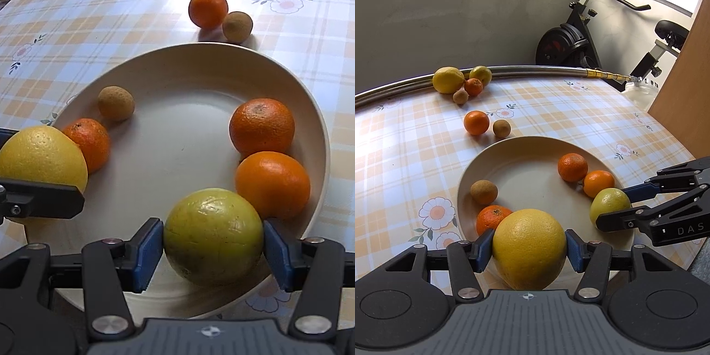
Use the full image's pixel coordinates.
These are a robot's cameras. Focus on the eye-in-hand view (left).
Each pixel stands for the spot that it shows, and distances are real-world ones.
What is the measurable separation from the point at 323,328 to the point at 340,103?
0.19 metres

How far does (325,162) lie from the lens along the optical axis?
0.537 feet

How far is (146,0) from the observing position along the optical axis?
353 millimetres

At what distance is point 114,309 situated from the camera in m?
0.07

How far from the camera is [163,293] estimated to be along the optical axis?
17.5 cm

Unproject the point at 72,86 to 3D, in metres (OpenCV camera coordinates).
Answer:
(-0.101, -0.084, 0.311)

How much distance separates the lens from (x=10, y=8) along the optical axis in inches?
19.71

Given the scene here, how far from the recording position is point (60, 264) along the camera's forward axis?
0.09 metres

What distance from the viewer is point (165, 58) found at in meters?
0.25

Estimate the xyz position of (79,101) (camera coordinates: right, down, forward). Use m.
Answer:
(-0.077, -0.057, 0.256)

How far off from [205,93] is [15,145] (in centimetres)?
13.7

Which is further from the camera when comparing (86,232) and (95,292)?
(86,232)

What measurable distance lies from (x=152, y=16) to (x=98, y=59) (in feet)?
0.24

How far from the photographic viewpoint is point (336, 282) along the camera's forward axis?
0.236 feet

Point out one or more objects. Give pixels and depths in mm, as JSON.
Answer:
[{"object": "plate", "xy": [310, 108], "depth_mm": 185}, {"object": "greenish lemon", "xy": [213, 235], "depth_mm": 128}]

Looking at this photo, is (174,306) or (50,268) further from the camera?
(174,306)

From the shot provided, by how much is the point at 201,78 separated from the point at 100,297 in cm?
20.6

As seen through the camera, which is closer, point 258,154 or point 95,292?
point 95,292
